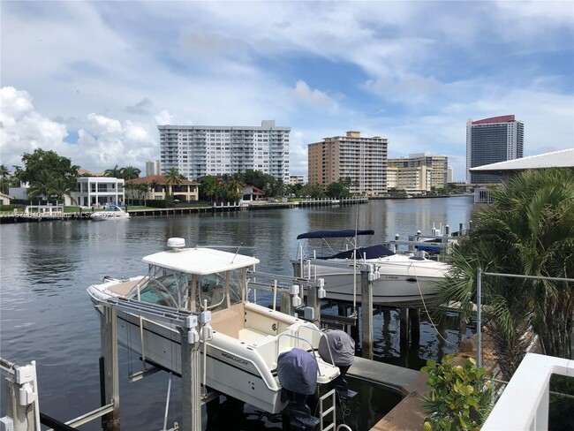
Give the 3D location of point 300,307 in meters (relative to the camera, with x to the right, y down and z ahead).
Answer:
(0.45, 3.02, 15.27)

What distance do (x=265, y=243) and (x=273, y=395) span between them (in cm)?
3874

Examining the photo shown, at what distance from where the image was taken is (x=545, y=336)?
7887 millimetres

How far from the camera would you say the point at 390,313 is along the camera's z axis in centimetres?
2188

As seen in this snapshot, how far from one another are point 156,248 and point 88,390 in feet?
104

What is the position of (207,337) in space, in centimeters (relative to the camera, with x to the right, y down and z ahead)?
(-152, 235, 897)

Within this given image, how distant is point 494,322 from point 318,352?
4.09 meters

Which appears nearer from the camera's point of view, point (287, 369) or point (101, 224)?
point (287, 369)

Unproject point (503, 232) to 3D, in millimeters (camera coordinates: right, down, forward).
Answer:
(3757, 298, 8094)

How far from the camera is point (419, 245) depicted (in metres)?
25.3

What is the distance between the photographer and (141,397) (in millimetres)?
13023

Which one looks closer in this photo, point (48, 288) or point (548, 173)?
point (548, 173)

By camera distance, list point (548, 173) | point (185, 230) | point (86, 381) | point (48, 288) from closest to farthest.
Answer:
point (548, 173) < point (86, 381) < point (48, 288) < point (185, 230)

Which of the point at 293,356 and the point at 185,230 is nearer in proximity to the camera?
the point at 293,356

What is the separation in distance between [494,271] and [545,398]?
5.76m

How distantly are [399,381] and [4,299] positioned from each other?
21349mm

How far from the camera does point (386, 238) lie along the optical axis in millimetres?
53000

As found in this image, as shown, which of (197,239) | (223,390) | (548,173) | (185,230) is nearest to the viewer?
(548,173)

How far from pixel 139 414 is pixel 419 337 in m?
10.8

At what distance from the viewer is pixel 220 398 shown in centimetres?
1276

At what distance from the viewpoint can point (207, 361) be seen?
10.4 m

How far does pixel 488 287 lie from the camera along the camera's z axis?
7664 millimetres

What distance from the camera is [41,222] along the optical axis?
77750 millimetres
